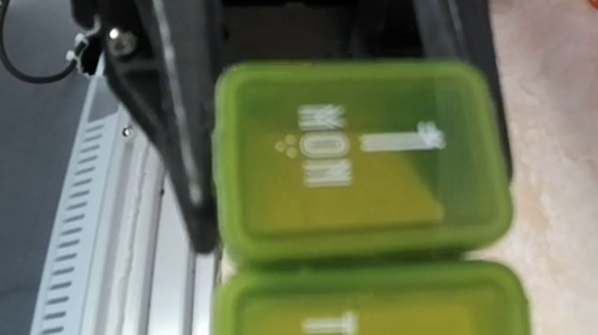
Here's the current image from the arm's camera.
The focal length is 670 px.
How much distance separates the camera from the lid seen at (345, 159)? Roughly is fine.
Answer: ~3 inches
